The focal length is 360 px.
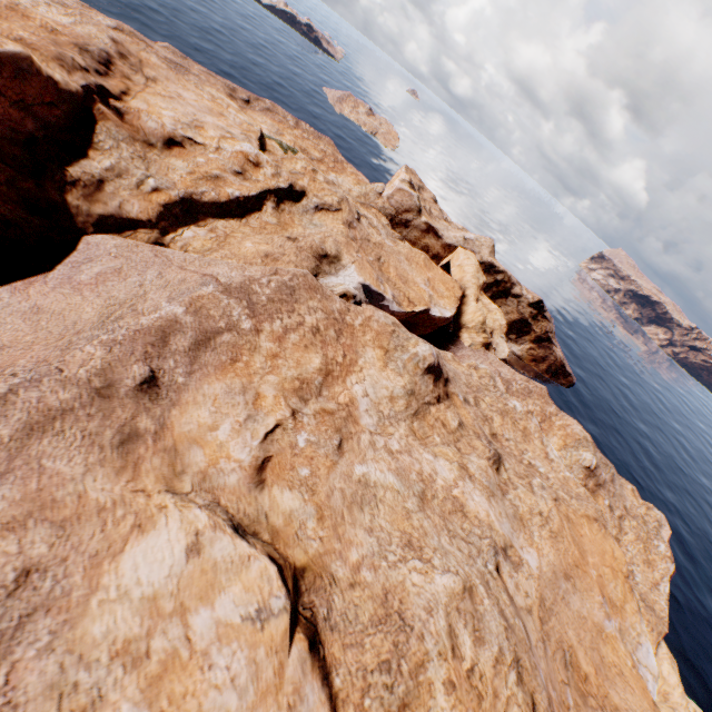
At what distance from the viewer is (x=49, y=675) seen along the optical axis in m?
9.02

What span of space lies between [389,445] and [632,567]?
3416 cm

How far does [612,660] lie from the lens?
20766mm

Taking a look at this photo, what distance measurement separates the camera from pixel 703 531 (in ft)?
216

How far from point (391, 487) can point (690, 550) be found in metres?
70.0

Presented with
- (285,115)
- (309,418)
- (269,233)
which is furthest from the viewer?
(285,115)

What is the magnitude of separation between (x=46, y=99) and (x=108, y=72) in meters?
10.1

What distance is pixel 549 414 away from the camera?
4294 cm

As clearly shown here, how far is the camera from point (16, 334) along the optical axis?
15.4 m

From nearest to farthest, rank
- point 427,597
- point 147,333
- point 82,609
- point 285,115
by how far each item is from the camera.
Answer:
point 82,609 → point 427,597 → point 147,333 → point 285,115

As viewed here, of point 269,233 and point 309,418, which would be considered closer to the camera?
point 309,418

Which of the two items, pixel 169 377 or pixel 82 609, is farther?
pixel 169 377

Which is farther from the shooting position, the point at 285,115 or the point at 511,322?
the point at 511,322

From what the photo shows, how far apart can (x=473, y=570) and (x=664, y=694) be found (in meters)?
30.2

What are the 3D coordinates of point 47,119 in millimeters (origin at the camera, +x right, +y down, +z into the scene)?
(-18997, -14547, 21906)

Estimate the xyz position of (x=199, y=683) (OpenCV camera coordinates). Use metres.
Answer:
(-4.60, 9.64, 10.48)

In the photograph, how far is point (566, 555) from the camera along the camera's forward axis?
22844 mm

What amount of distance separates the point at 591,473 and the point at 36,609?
46548mm

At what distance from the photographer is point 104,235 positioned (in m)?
22.7

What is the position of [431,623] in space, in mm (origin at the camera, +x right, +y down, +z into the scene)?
(2996, 10675, 14203)

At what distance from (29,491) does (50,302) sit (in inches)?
405

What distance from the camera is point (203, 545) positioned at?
41.5ft

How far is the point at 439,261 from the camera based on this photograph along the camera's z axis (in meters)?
60.1
